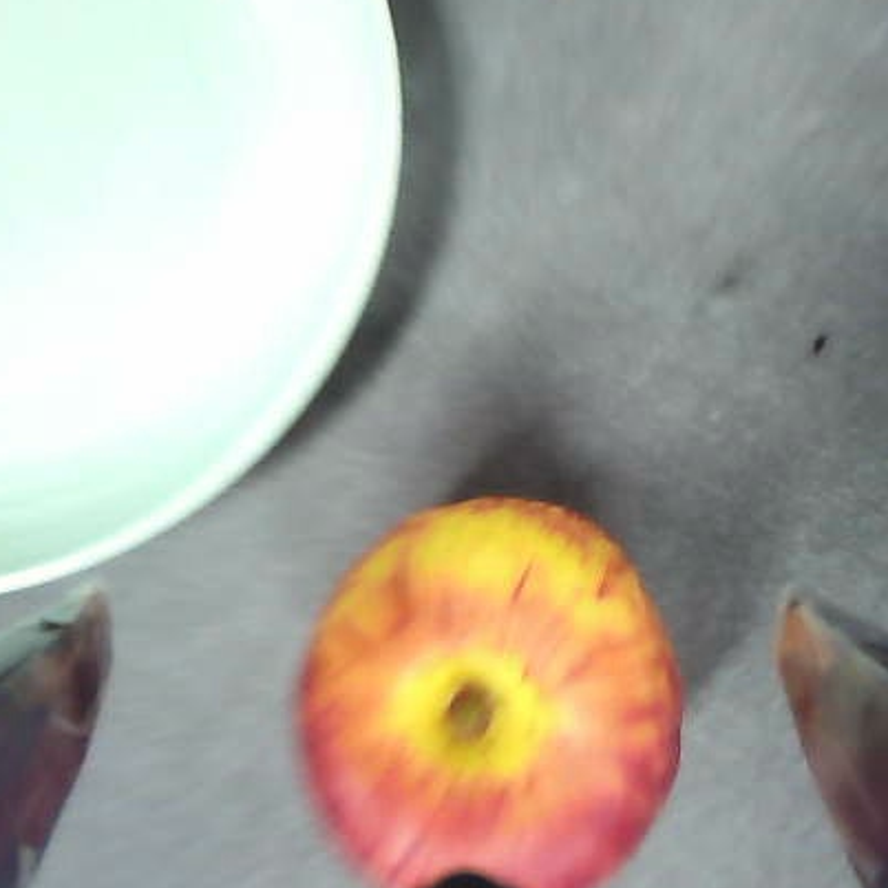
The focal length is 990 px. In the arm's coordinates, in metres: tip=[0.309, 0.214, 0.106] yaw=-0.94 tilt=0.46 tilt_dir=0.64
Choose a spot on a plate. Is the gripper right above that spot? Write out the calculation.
Plate: pixel (67, 151)
Where the gripper would land: (449, 599)
Gap right in the image ~ -0.087 m
Gap up in the image ~ 0.095 m
Image right, in the arm's axes = (cos(yaw), sin(yaw)) = (cos(-0.94), sin(-0.94)) = (0.590, -0.808)
Image up, in the arm's axes = (-sin(yaw), cos(yaw)) = (0.808, 0.590)
Move = gap right * image right + gap up * image up = -0.087 * (0.590, -0.808) + 0.095 * (0.808, 0.590) = (0.025, 0.126) m
New position = tip + move = (0.309, 0.214) + (0.025, 0.126) = (0.334, 0.340) m
Distance to move = sqrt(0.025**2 + 0.126**2) = 0.128 m
Lined up (within 0.02 m)? 0.128 >= 0.02, so no
